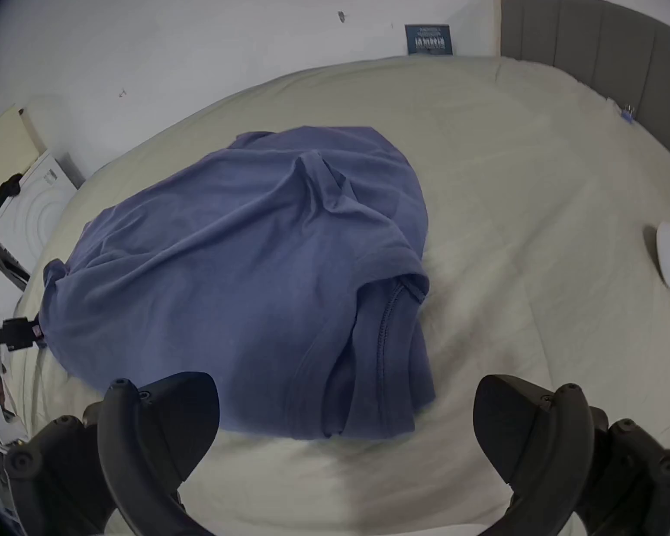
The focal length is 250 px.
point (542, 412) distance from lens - 2 in
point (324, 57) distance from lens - 26 in
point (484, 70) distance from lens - 14 in
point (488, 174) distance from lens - 7 in
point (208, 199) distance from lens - 10 in
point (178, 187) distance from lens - 10 in
